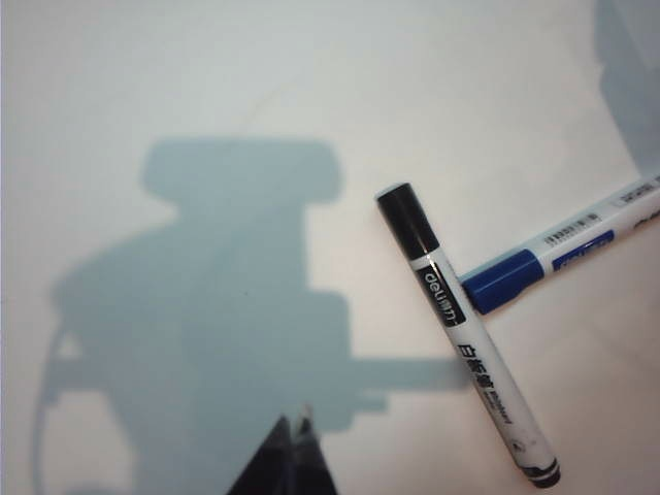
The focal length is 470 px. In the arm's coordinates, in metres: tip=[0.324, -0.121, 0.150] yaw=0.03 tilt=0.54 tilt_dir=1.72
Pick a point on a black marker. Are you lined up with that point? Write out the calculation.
Black marker: pixel (458, 341)
Where the gripper would land: (334, 339)
Gap right in the image ≈ 0.053 m
Gap up in the image ≈ 0.003 m
Image right, in the arm's axes = (cos(yaw), sin(yaw)) = (cos(0.03), sin(0.03)) = (1.000, 0.030)
Image up, in the arm's axes = (-sin(yaw), cos(yaw)) = (-0.030, 1.000)
Move = gap right × image right + gap up × image up = 0.053 × (1.000, 0.030) + 0.003 × (-0.030, 1.000) = (0.053, 0.005) m
New position = tip + move = (0.324, -0.121) + (0.053, 0.005) = (0.377, -0.116) m
Distance to move = √(0.053² + 0.005²) = 0.053 m
Lined up (within 0.02 m)? 0.053 ≥ 0.02, so no
